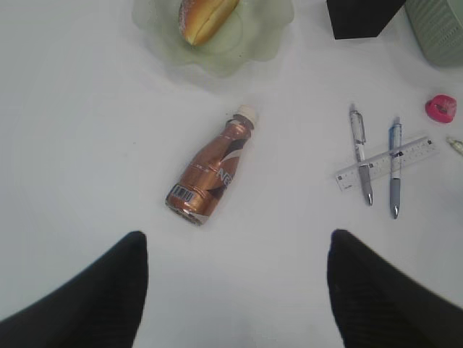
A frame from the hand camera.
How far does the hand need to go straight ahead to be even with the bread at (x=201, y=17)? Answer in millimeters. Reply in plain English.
Along the tool axis, the bread at (x=201, y=17) sits beyond the tool tip by 412 mm.
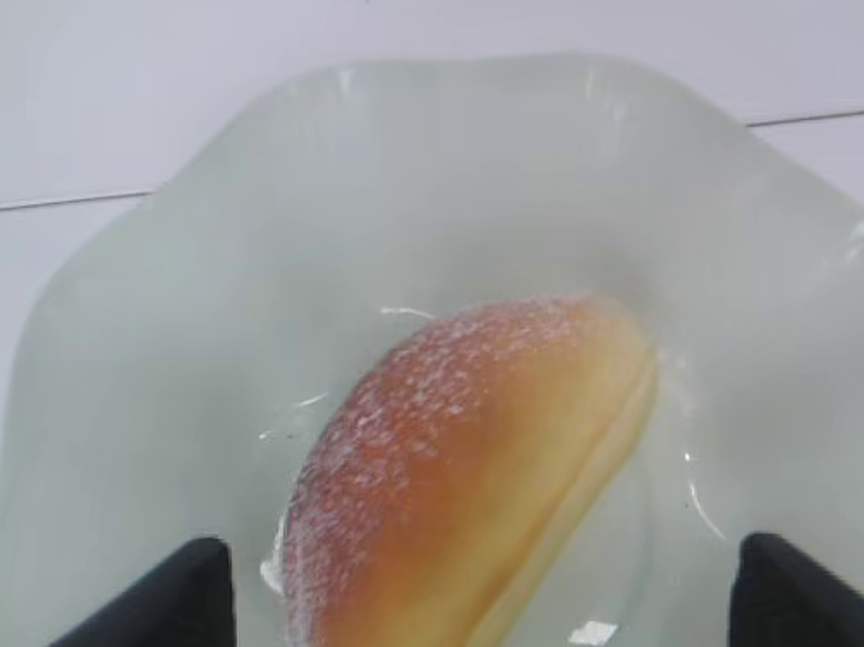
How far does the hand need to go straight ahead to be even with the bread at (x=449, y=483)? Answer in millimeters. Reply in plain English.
Along the tool axis, the bread at (x=449, y=483) sits beyond the tool tip by 48 mm.
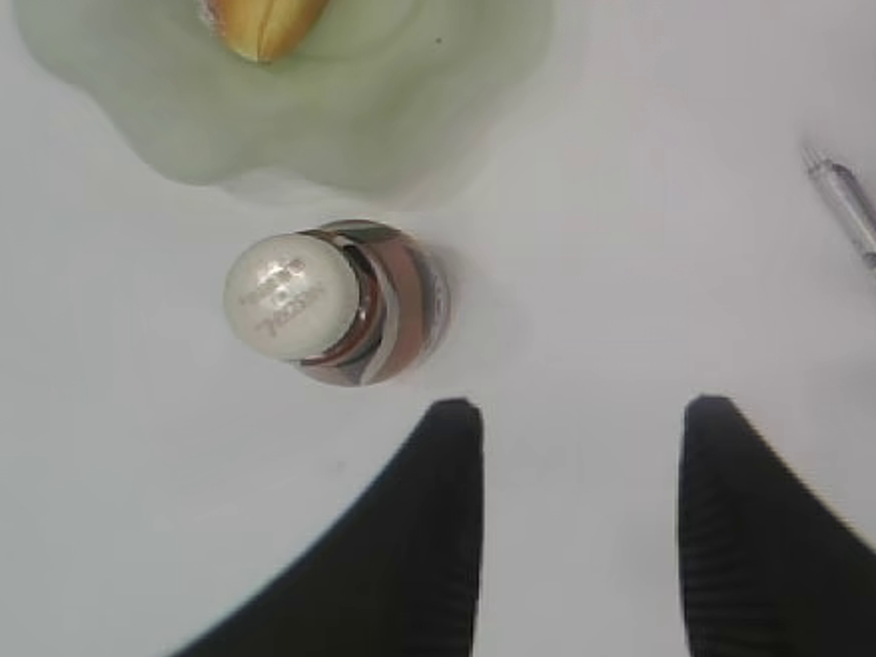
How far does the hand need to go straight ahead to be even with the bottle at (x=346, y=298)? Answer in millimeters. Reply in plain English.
Along the tool axis, the bottle at (x=346, y=298) sits beyond the tool tip by 127 mm.
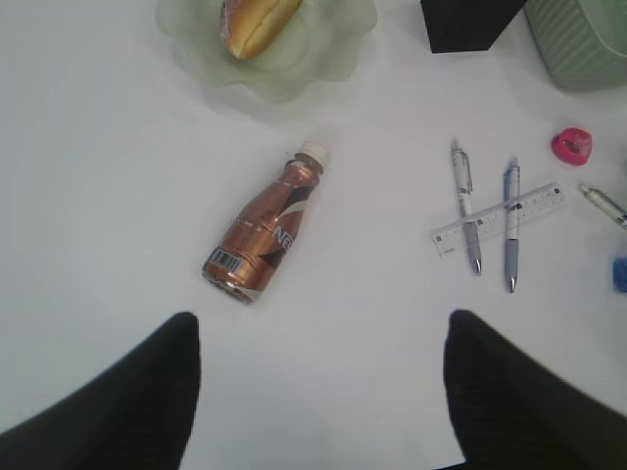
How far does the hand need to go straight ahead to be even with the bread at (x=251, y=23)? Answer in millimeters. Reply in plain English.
Along the tool axis, the bread at (x=251, y=23) sits beyond the tool tip by 409 mm.
